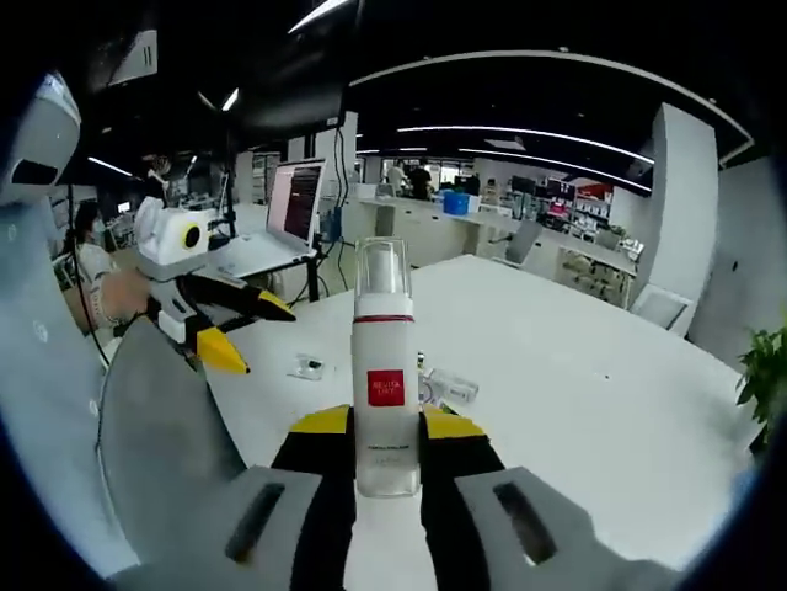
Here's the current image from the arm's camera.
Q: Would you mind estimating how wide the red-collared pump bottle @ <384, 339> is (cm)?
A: 2.6 cm.
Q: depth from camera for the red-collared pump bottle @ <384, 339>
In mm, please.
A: 107 mm.
